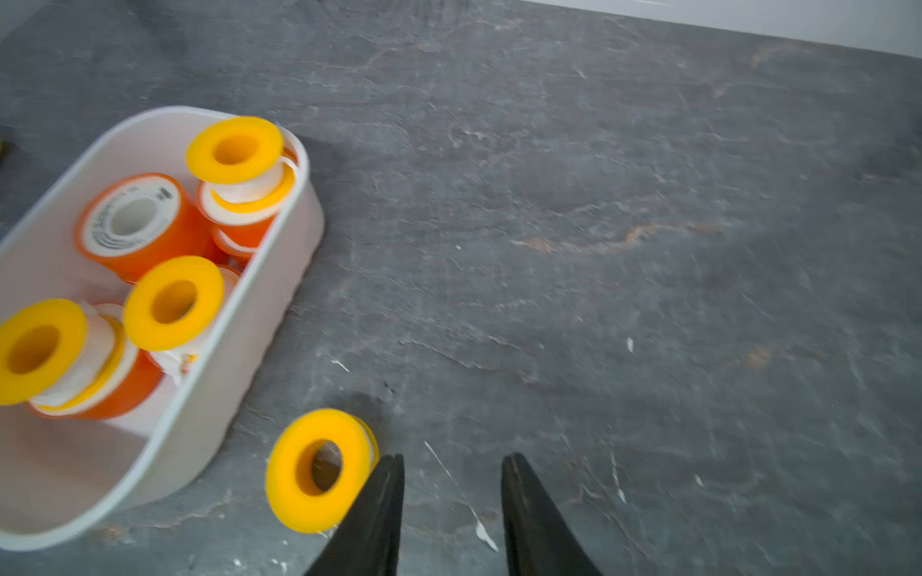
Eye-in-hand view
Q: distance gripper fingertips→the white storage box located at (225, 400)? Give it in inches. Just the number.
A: 6.7
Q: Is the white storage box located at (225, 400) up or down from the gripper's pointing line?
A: down
